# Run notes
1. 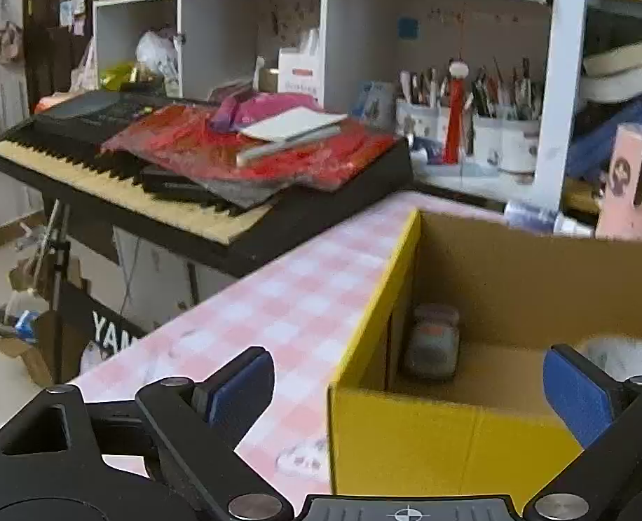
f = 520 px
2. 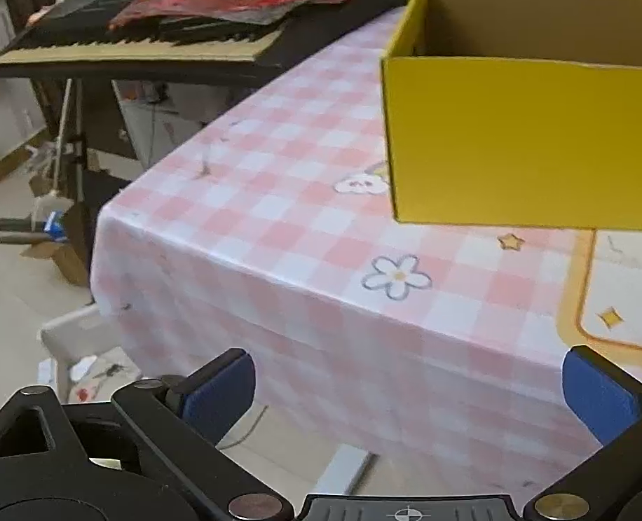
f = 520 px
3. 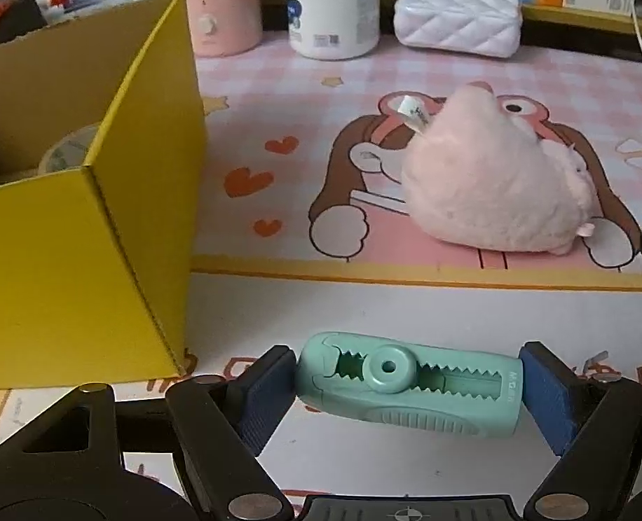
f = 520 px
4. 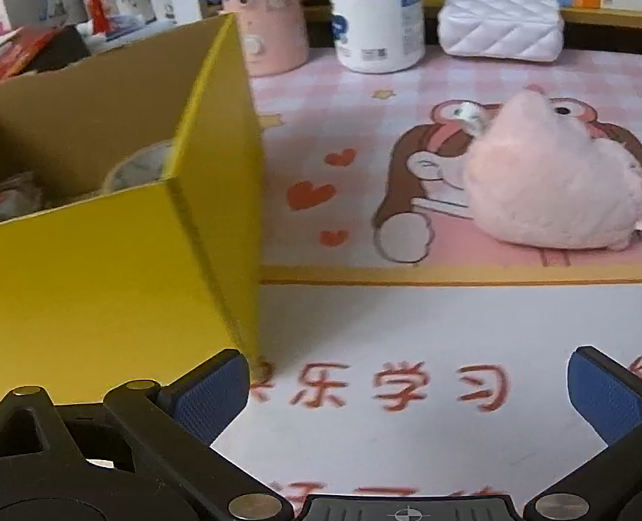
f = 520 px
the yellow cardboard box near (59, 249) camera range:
18 centimetres.
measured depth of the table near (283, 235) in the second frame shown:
35 centimetres.
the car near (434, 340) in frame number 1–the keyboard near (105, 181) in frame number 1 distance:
60 centimetres.
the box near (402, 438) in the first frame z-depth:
22 centimetres.
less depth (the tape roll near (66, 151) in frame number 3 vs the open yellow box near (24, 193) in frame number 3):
The open yellow box.
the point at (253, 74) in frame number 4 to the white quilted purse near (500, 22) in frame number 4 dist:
26 centimetres.
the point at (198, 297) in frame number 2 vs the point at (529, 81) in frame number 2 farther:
The point at (198, 297) in frame number 2.
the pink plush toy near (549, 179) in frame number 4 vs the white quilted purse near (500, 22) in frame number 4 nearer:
The pink plush toy.
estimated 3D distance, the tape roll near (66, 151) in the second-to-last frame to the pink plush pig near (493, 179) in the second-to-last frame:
27 centimetres.
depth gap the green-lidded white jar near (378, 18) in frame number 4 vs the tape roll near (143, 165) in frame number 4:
9 centimetres.
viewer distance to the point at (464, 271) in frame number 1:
40 centimetres.
